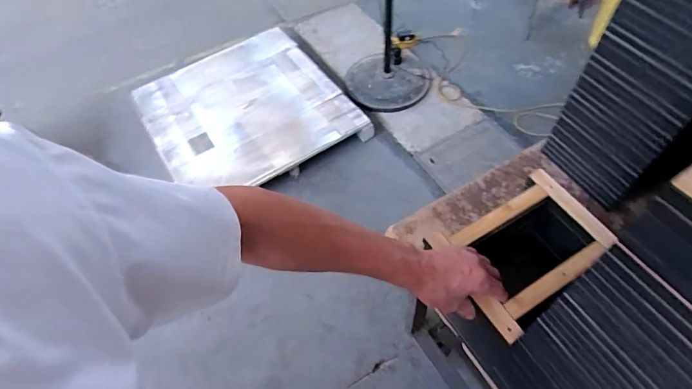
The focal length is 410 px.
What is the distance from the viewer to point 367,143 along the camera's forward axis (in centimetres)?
198.7

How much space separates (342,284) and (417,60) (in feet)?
4.634

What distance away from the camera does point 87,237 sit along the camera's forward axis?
220 mm

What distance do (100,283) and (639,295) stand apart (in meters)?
0.357

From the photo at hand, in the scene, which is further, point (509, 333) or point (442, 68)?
point (442, 68)

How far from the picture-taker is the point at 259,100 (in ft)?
7.326

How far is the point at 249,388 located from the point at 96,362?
126.0 cm

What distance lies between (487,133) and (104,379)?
198.0cm

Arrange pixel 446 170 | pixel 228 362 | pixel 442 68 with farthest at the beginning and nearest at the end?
pixel 442 68, pixel 446 170, pixel 228 362

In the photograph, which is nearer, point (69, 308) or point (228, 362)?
point (69, 308)

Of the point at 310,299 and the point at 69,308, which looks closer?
the point at 69,308

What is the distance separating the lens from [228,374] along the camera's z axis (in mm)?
1348

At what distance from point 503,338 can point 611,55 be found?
480 millimetres

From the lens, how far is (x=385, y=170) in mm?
1929

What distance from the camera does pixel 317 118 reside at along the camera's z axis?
6.630 feet

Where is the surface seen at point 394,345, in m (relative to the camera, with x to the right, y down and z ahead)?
(0.164, 0.515, 1.413)

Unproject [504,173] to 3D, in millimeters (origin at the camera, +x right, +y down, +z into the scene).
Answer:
(349, -46, 913)

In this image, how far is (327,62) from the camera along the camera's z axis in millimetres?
2565

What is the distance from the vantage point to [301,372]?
137.0 centimetres

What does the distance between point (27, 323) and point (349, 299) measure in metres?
1.368

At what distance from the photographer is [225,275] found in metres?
0.350

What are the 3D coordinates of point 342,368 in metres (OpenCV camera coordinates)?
(-0.012, 0.577, 1.377)

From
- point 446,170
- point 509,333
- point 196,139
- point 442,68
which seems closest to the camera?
point 509,333
